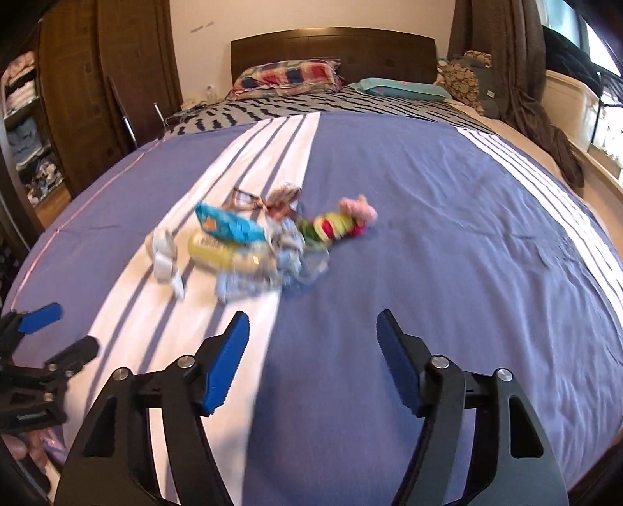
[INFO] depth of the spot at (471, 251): 0.20 m
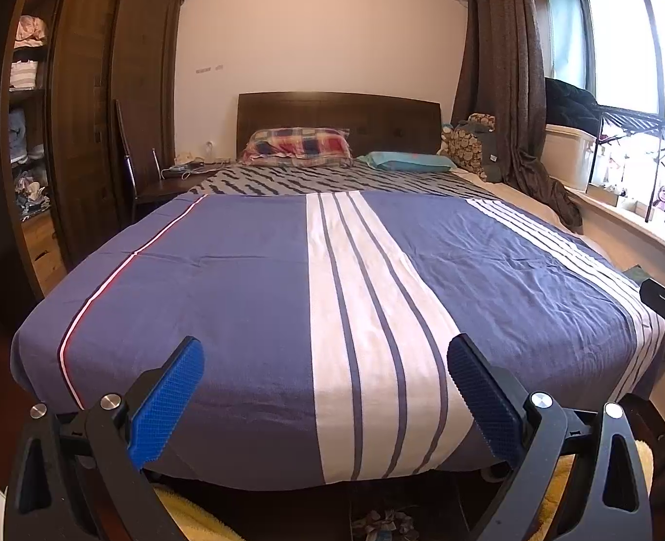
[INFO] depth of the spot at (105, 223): 1.29 m
